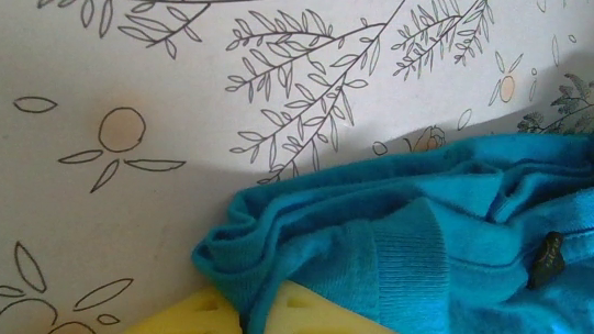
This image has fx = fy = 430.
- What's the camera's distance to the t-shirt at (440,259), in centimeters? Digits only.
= 9.3
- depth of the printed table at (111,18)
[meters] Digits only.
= 0.071
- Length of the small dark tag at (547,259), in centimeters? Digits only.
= 1.8
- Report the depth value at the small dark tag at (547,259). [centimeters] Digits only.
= 13.1
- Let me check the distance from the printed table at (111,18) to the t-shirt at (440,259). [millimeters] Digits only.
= 83
